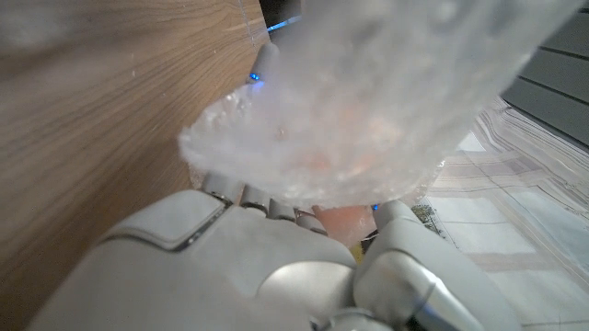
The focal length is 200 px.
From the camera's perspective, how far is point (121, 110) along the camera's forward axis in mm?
195

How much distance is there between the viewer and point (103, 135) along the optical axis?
176 mm

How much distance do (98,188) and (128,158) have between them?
36 millimetres

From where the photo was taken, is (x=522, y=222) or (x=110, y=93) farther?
(x=522, y=222)

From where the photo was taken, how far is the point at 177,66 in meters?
0.284

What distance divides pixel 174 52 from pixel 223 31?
0.214m

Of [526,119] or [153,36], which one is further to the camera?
[526,119]

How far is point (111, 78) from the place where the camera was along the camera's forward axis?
7.60 inches

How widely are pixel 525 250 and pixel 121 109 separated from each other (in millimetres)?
697

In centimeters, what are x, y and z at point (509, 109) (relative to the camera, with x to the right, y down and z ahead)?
(77.6, -21.4, 75.2)

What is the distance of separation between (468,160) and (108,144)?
2.775 ft

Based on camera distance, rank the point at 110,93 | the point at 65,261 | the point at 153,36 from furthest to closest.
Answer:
the point at 153,36 → the point at 110,93 → the point at 65,261

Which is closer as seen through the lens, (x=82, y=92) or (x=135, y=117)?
(x=82, y=92)

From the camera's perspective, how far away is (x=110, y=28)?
203 mm

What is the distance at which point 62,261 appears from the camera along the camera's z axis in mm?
137

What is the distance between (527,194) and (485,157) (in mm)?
164

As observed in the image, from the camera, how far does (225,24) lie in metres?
0.468

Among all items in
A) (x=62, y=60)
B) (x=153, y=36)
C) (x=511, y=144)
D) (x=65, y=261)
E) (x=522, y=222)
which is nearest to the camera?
(x=65, y=261)

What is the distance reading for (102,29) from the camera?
0.195 metres

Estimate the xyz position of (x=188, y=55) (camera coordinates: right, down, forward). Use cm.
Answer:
(-16.9, -16.6, 31.3)

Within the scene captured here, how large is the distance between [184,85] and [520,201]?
76.2 cm

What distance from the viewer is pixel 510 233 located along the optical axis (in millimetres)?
450

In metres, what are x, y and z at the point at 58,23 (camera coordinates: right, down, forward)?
(-0.190, -0.109, 0.162)
